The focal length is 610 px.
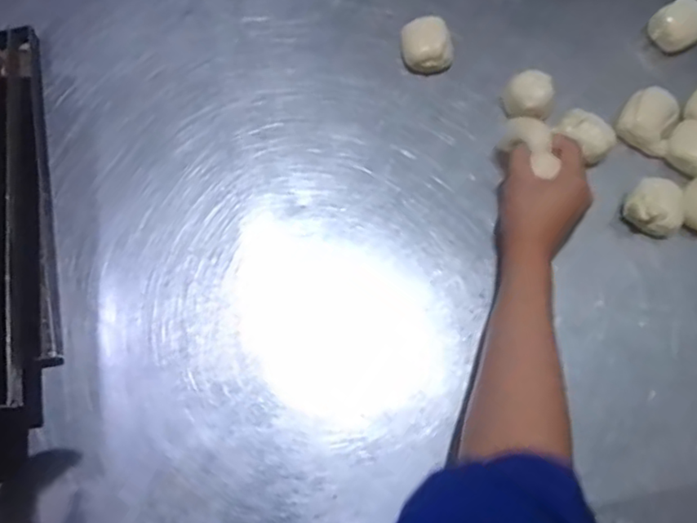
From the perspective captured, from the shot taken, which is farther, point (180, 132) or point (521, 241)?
point (180, 132)

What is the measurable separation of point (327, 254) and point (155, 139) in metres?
0.23

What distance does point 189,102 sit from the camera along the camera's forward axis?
27.03 inches

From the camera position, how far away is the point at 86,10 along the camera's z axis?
0.73 m

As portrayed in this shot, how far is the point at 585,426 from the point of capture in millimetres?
603

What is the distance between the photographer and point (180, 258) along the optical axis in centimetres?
63.5

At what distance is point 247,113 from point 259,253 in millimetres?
166

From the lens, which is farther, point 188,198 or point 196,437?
point 188,198

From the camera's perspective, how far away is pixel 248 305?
622 millimetres

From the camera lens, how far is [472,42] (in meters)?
0.72

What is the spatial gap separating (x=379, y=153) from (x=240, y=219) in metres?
0.17

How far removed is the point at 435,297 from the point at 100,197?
1.216ft

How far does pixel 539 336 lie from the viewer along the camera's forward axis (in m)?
0.53

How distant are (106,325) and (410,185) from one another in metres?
0.35

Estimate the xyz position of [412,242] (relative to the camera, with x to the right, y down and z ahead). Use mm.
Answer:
(68, -20, 651)

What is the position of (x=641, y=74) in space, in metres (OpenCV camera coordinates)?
(0.344, -0.219, 0.724)

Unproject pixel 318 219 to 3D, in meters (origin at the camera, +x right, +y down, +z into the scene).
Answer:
(-0.032, -0.045, 0.652)

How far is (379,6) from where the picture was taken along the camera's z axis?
0.73 meters

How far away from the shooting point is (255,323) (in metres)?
0.62

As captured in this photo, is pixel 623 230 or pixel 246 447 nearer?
pixel 246 447

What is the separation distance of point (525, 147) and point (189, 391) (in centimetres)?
40.8
